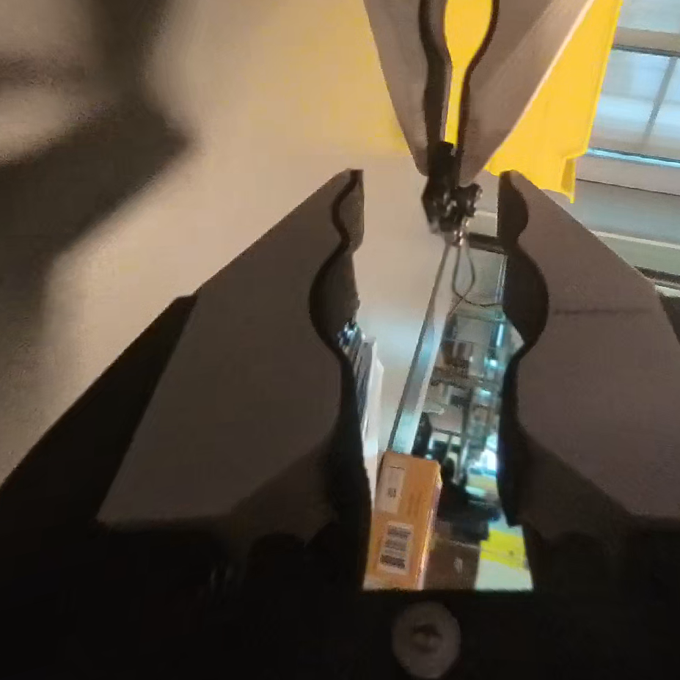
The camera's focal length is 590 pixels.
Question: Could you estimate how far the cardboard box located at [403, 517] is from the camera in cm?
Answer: Around 48.0 centimetres

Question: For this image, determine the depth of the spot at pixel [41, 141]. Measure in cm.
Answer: Around 9.8 centimetres

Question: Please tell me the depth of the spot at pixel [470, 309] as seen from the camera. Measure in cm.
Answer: Around 480.6 centimetres

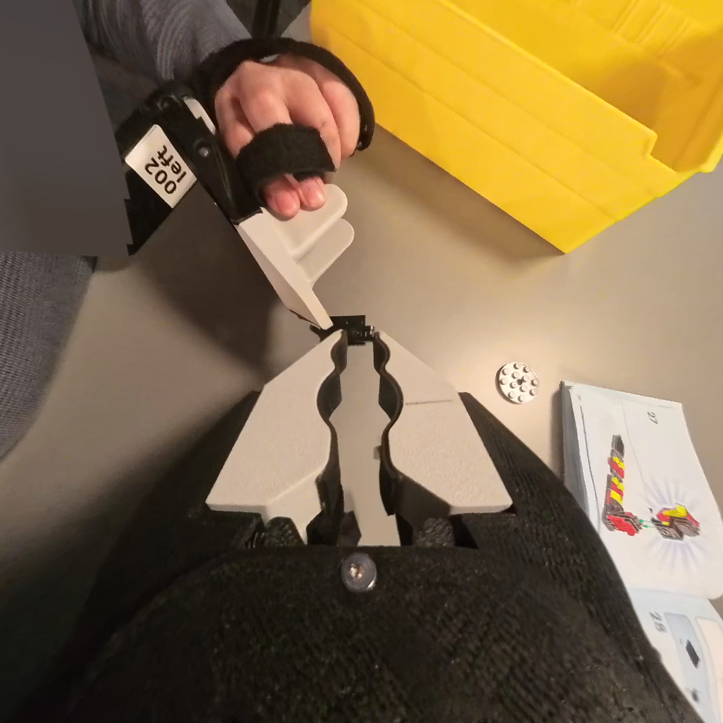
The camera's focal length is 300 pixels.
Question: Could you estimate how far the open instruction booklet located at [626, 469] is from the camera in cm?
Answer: Around 20.9 centimetres

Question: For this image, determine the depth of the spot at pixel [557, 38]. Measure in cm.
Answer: Around 29.9 centimetres

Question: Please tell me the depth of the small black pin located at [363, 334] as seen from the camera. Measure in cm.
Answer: Around 15.6 centimetres

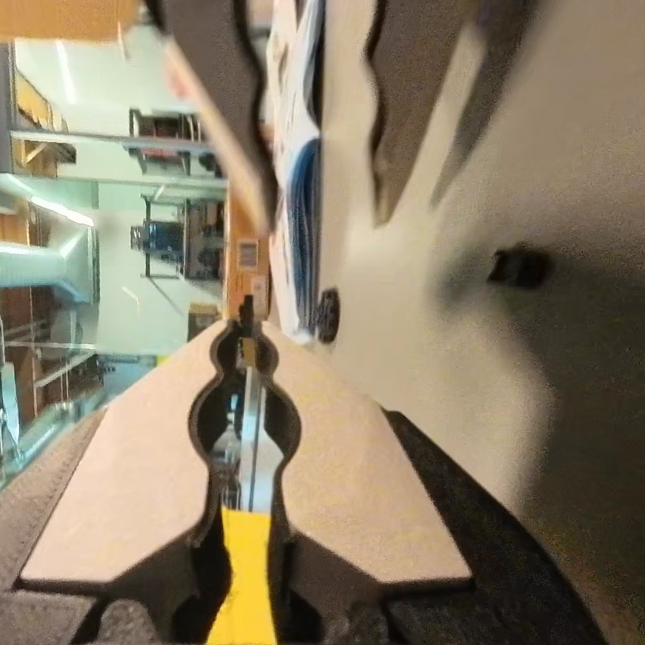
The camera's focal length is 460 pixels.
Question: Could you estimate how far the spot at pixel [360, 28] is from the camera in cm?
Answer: Around 25.5 centimetres

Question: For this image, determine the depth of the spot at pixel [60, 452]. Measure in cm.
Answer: Around 7.5 centimetres

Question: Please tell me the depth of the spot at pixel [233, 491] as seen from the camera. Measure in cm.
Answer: Around 364.6 centimetres

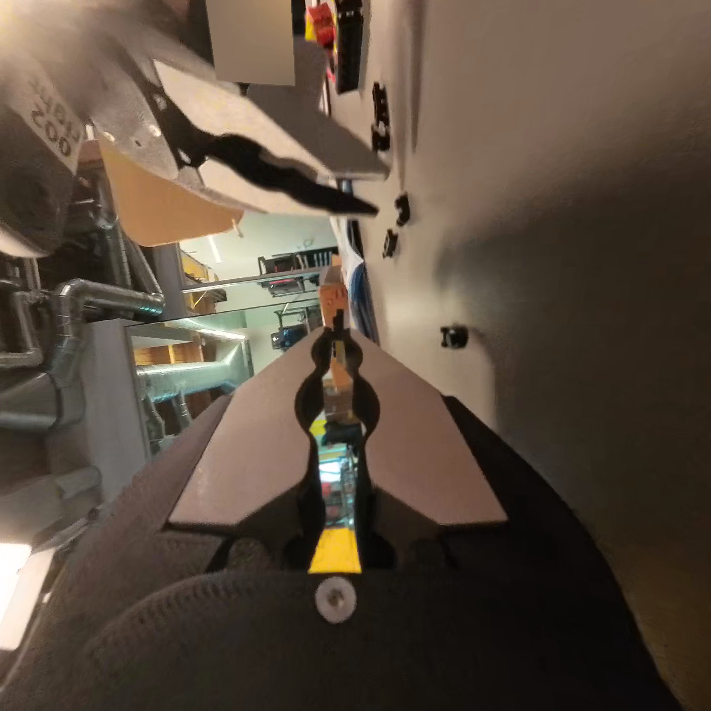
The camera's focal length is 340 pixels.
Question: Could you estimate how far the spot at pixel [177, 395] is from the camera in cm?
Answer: Around 433.1 centimetres

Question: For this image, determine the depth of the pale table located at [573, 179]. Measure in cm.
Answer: Around 6.6 centimetres

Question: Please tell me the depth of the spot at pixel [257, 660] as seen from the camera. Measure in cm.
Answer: Around 4.3 centimetres

